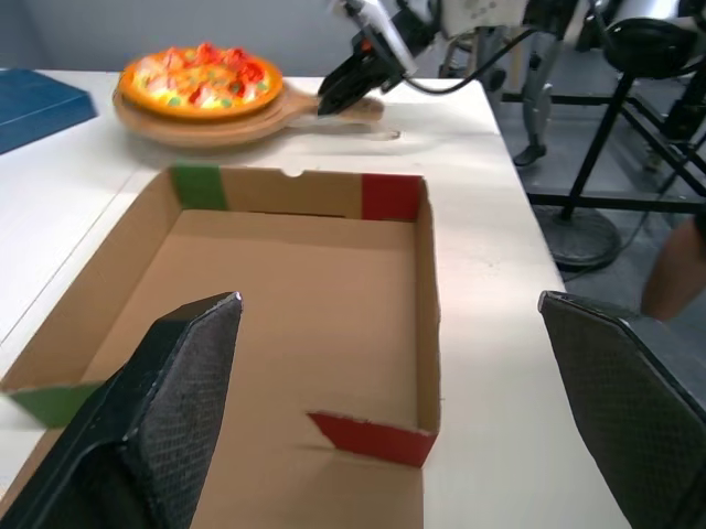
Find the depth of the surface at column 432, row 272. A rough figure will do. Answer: 0.28 m.
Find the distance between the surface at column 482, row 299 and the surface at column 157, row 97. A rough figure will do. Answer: 0.36 m.
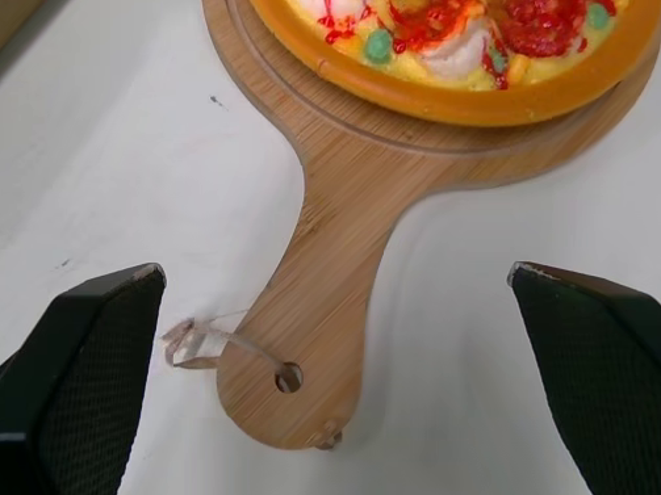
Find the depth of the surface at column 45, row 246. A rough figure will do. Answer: 0.17 m.
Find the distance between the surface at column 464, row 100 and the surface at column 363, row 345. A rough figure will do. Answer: 0.08 m.
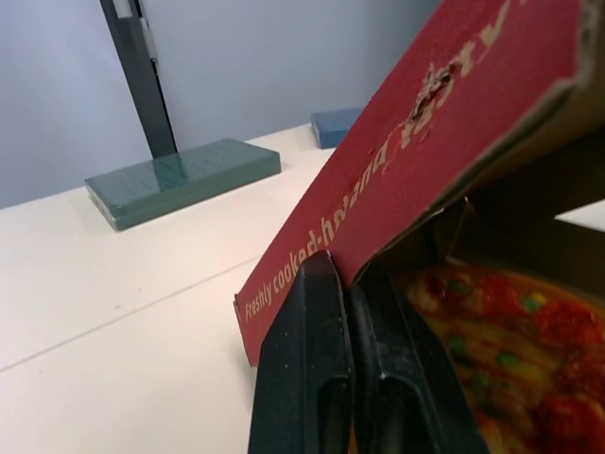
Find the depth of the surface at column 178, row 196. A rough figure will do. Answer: 0.47 m.
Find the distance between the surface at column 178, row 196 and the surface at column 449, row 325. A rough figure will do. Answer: 0.36 m.
